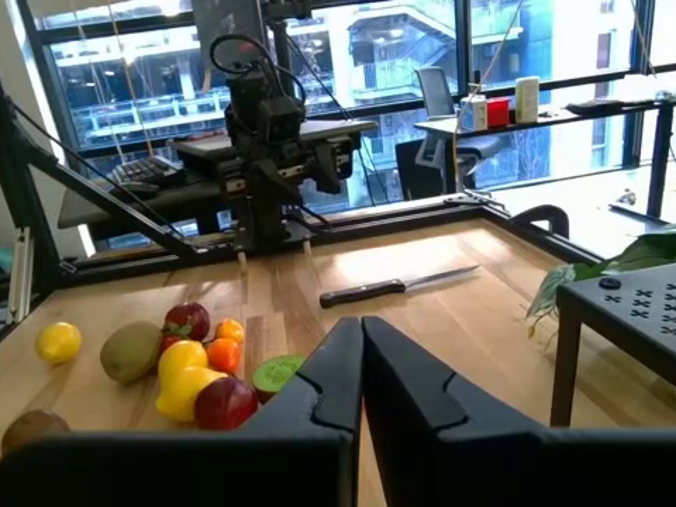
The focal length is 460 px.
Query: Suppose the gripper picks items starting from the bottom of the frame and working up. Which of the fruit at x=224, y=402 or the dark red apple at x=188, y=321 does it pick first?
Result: the fruit
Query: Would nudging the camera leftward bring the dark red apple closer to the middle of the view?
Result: yes
